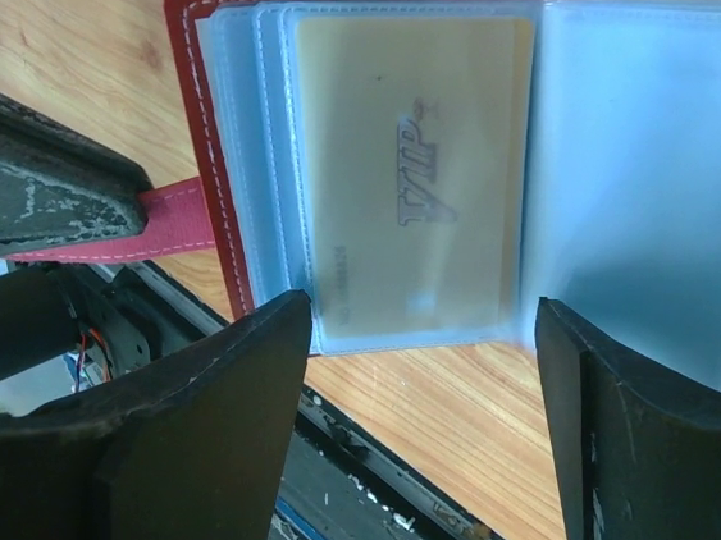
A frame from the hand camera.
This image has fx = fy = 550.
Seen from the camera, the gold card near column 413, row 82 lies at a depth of 12.4 centimeters.
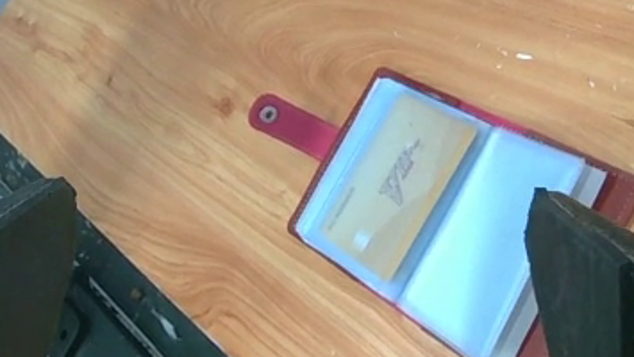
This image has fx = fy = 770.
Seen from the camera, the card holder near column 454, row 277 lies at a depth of 34.1 centimeters.
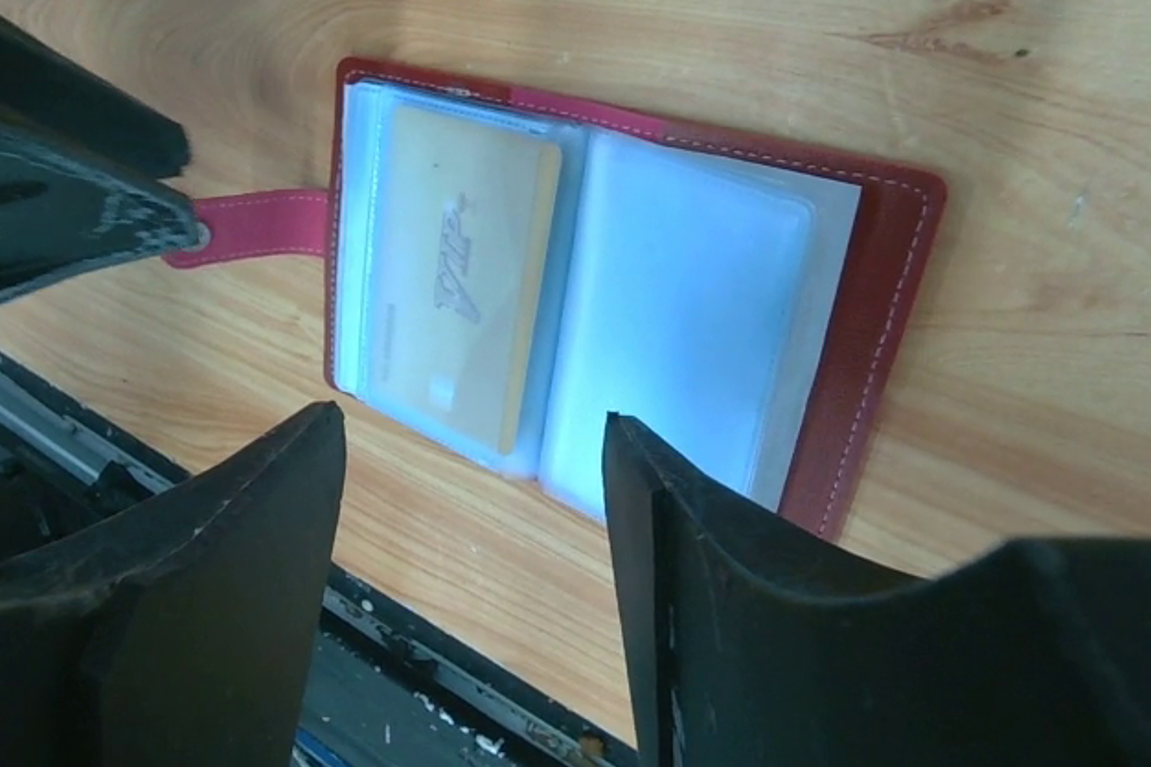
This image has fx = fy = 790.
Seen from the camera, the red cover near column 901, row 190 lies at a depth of 15.2 centimeters.
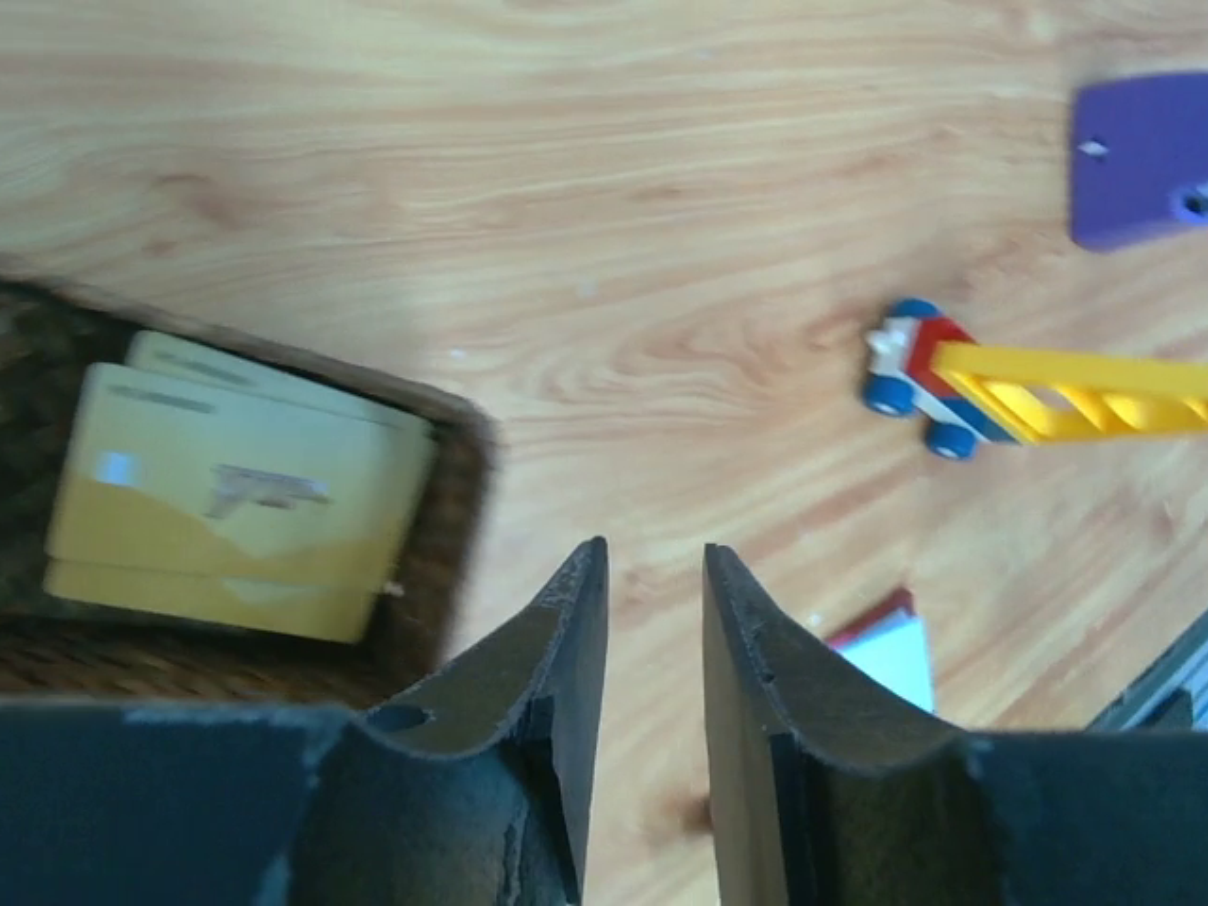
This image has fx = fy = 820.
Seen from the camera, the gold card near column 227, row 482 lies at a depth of 23.8 centimeters.
